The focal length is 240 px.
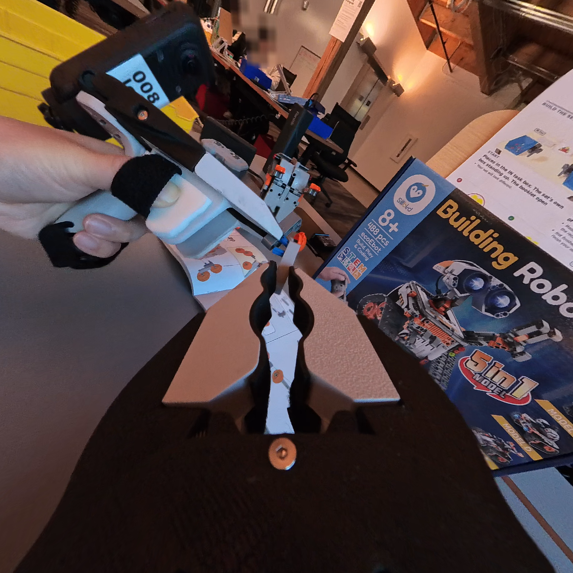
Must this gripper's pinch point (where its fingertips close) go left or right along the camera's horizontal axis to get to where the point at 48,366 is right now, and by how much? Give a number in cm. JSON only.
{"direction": "left", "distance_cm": 16.1}

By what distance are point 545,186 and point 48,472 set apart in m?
0.554

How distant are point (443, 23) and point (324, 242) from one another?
746.5 centimetres

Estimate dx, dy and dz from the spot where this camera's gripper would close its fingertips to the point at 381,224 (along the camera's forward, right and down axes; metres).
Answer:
(0.164, 0.127, -0.068)

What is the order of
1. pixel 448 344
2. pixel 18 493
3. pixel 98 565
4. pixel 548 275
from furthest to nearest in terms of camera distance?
pixel 448 344 → pixel 548 275 → pixel 18 493 → pixel 98 565

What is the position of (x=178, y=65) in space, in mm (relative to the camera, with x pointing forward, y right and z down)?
(181, -81, -167)

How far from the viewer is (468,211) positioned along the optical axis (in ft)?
0.831

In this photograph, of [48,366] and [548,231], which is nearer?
[48,366]

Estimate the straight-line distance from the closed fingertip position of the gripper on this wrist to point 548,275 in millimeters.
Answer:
247

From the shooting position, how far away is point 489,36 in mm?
3867

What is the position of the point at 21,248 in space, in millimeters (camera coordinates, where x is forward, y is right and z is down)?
(206, -227, -33)

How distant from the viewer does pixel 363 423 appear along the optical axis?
6.0 centimetres

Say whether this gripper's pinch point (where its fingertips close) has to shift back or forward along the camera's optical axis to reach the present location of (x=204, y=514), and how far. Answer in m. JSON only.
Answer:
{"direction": "back", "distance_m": 0.111}

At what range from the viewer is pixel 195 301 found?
262 millimetres

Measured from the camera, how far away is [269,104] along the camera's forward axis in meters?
2.243

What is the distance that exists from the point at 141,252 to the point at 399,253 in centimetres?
30.8

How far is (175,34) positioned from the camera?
0.166 m

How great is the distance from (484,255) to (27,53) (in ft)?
1.658

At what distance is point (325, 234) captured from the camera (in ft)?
1.819

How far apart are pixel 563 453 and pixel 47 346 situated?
443 millimetres

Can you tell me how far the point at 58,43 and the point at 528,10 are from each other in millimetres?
4905

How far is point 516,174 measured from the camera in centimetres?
32.6

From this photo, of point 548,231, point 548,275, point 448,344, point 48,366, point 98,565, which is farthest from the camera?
point 548,231

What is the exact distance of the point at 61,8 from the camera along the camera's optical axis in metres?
1.961

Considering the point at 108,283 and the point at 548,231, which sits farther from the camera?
the point at 548,231

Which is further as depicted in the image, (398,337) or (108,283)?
(398,337)

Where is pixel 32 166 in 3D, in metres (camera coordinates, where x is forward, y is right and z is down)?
(0.126, -0.133, -0.063)
